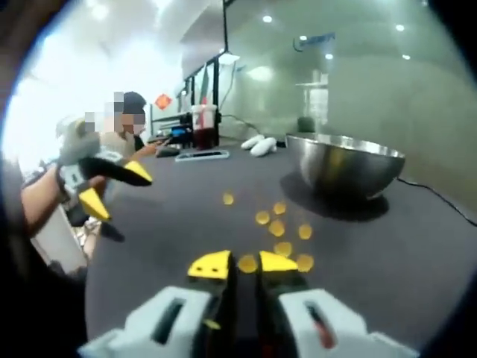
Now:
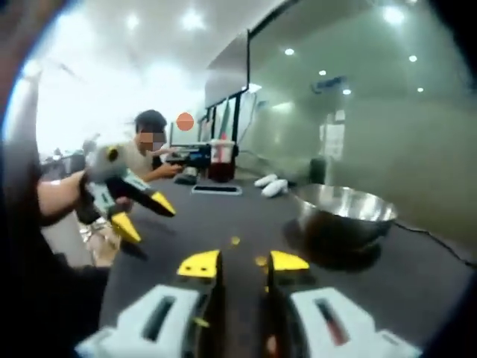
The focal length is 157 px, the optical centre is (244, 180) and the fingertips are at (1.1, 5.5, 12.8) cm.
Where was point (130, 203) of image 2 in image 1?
[105, 181]
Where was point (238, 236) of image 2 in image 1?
[231, 194]
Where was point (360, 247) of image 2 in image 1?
[369, 192]
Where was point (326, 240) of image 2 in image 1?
[332, 185]
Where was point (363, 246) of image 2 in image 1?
[372, 191]
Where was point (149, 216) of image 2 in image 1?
[130, 194]
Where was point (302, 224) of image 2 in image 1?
[305, 167]
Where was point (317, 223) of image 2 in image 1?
[322, 162]
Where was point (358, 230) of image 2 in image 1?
[369, 168]
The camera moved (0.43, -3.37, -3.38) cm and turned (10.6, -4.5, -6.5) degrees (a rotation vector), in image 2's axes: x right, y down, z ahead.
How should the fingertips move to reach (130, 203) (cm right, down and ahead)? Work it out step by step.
Same point in image 1: (105, 181)
Lens distortion: too large to triangulate
Depth ≈ 22.2 cm
Right of the camera ≈ -20.2 cm
Down from the camera ≈ 4.0 cm
Offset = (right, down, depth) − fingertips = (-20.2, 4.0, 22.2) − (1.1, 5.5, 12.8) = (-21.3, -1.5, 9.4) cm
Is that point where the fingertips would close? no
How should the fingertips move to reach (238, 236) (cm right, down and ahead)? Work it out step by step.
Same point in image 1: (231, 194)
Lens distortion: too large to triangulate
Depth ≈ 26.5 cm
Right of the camera ≈ -1.0 cm
Down from the camera ≈ 9.9 cm
Offset = (right, down, depth) − fingertips = (-1.0, 9.9, 26.5) − (1.1, 5.5, 12.8) = (-2.1, 4.4, 13.7) cm
Is that point where the fingertips would close? no
